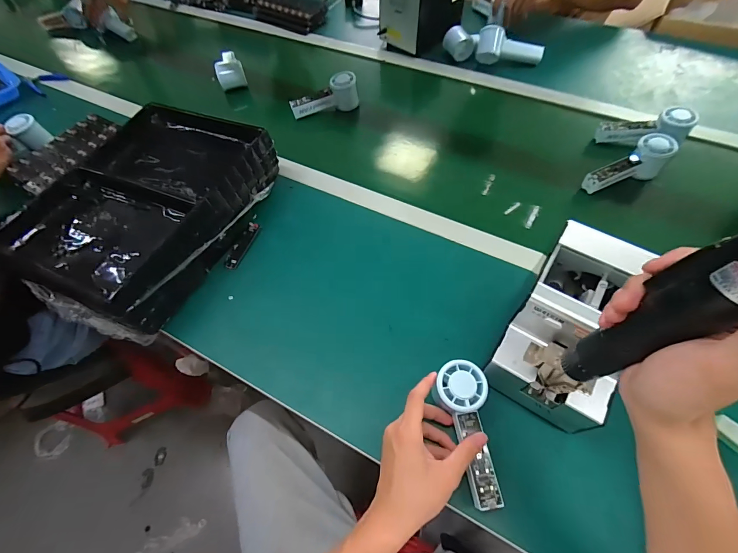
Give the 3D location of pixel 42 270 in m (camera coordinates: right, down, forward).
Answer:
(-0.468, -0.008, 0.498)

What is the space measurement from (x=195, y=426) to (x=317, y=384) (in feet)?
2.79

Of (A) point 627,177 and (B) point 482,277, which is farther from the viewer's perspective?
(A) point 627,177

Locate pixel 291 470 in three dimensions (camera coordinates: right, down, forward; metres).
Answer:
(-0.128, 0.323, 0.579)

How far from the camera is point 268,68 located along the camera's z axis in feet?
4.81

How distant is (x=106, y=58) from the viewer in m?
1.11

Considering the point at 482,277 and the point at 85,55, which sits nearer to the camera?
the point at 482,277

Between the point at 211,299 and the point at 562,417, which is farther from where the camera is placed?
the point at 211,299

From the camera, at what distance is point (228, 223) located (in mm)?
562

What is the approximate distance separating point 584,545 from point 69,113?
1.27 metres

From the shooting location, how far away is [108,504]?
1.02 meters

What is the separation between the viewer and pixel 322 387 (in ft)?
1.57

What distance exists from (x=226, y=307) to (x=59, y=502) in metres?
1.04

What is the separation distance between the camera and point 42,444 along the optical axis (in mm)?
1099

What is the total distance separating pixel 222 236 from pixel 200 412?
80.7 centimetres

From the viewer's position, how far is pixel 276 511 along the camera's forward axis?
0.54 m

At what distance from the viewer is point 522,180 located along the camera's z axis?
0.65 metres

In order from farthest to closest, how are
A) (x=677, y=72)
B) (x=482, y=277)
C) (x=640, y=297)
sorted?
(x=677, y=72)
(x=482, y=277)
(x=640, y=297)

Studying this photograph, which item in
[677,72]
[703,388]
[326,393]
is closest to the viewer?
[703,388]

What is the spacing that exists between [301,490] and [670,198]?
83.8 cm

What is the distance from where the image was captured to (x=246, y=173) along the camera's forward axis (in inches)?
22.47

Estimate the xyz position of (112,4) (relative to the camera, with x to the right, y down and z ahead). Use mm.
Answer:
(-714, -758, 968)

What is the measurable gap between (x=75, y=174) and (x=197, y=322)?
34.2cm
